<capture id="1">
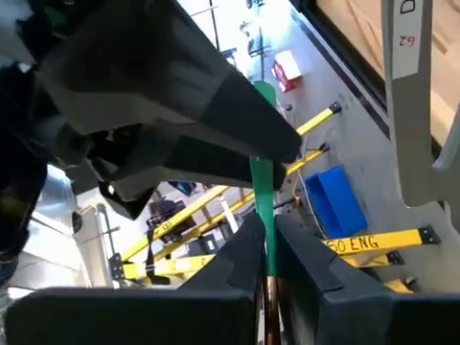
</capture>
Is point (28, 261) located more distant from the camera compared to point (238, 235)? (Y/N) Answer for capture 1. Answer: Y
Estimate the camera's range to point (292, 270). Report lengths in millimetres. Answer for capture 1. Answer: 73
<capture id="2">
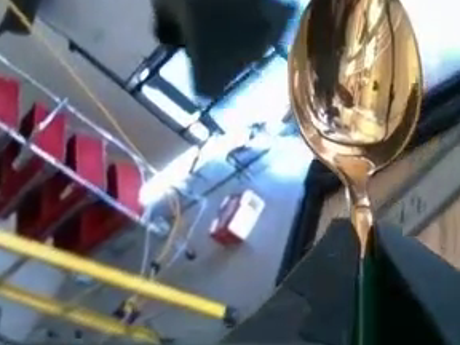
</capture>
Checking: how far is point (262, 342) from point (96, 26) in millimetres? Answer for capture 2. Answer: 3927
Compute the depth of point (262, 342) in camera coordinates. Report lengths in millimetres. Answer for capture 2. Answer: 59
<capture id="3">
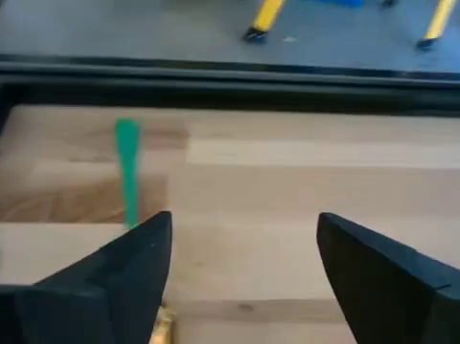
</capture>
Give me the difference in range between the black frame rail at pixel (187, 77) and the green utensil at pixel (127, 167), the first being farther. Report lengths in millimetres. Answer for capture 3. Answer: 40
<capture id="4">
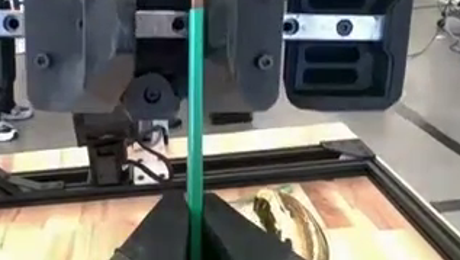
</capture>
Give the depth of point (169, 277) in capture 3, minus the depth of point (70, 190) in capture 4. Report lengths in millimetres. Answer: -457
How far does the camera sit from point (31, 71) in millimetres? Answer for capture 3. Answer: 228
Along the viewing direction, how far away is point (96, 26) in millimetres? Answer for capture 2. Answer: 3739
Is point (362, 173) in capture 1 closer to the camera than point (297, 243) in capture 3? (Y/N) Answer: N
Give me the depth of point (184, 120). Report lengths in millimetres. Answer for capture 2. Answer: 4202
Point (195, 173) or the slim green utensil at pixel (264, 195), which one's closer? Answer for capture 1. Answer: slim green utensil at pixel (264, 195)
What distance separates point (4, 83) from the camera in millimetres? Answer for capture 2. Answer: 3765
